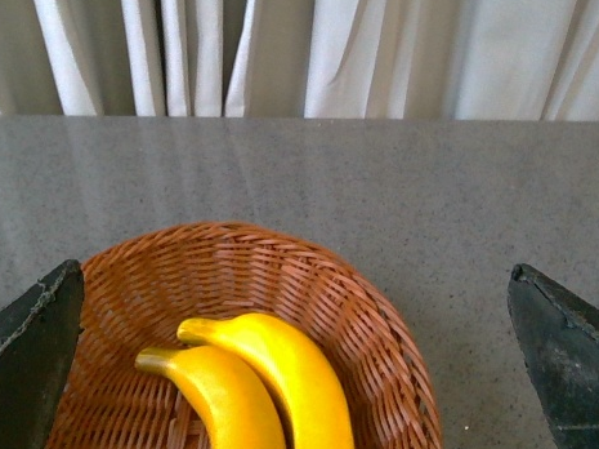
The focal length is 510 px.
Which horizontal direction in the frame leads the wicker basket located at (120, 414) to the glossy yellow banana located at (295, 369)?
Right

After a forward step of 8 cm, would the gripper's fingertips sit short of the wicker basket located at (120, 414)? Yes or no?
Yes

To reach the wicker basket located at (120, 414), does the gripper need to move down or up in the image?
Down

